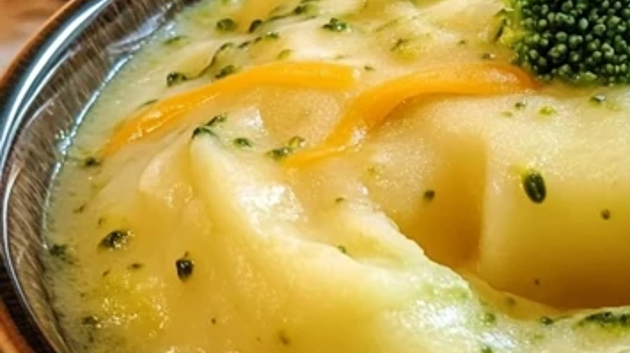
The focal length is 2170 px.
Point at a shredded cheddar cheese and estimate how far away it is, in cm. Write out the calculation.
Pixel: (231, 89)
Endpoints: (105, 144), (355, 70)
Apparent span = sqrt((355 - 105)^2 + (144 - 70)^2) = 261 px
Actual span: about 3.5 cm
Distance = focal length * actual span / apparent span = 2170 * 3.5 / 261 = 29.1 cm
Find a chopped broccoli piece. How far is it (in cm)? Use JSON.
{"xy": [597, 13], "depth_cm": 28.2}
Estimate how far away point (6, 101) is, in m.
0.28
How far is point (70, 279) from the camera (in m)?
0.28
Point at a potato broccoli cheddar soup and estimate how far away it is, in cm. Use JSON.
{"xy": [565, 231], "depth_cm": 26.9}
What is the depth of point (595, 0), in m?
0.28
